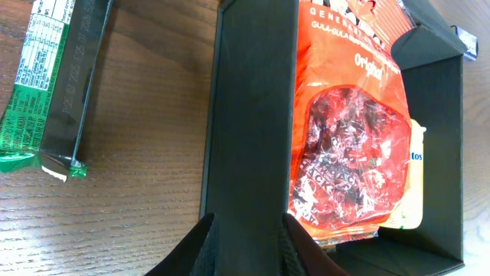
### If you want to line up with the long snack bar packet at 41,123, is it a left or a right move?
Left

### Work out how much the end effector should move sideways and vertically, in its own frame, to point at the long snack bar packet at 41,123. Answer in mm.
Left 91 mm / up 30 mm

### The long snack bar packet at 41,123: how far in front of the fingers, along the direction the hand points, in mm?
31 mm

